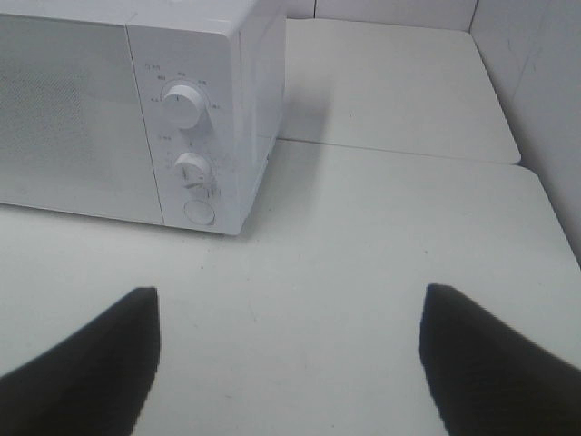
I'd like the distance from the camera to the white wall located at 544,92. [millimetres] 713 mm
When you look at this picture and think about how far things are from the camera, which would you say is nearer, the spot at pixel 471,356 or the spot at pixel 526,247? the spot at pixel 471,356
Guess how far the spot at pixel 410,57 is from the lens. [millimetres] 1008 mm
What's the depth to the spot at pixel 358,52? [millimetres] 1021 mm
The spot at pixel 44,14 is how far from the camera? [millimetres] 402 mm
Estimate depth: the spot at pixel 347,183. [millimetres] 653 mm
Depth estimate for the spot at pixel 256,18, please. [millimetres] 478 mm
